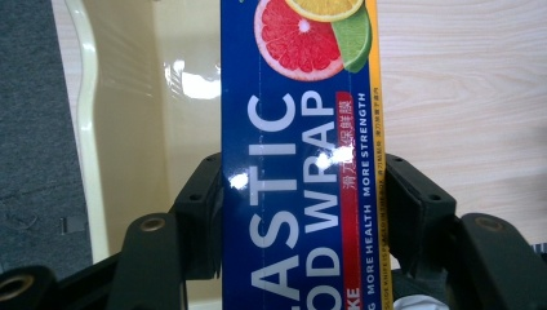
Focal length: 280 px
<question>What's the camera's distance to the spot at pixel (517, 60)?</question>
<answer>391 millimeters</answer>
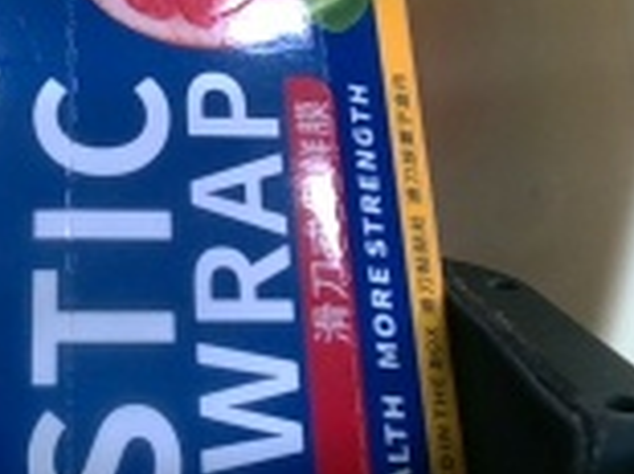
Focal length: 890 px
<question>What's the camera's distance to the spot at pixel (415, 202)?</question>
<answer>94 millimeters</answer>
